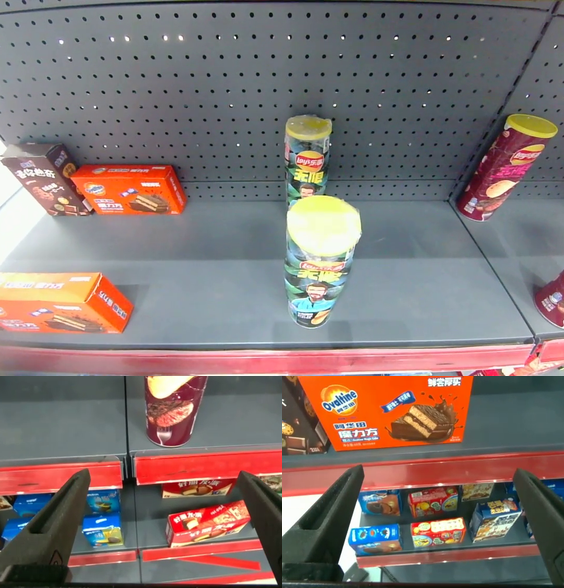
**With the maroon chip can at 169,408 as zero, what's the depth of point 234,450 in inches?**
1.7

**Depth reading at point 52,508 in inches?**
3.6

**In this photo, does point 181,550 lie less than 30 in from the point the shot was taken from? Yes or no?**
yes

**Is point 175,521 further away from the camera than point 168,398? Yes or no?**
yes

**What distance separates point 221,529 from the maroon chip can at 169,408 in inches?**
16.9

**Depth to point 251,538, please. In inches, please.**
22.5

**Give me the depth of point 221,529. In inches, please.**
20.8

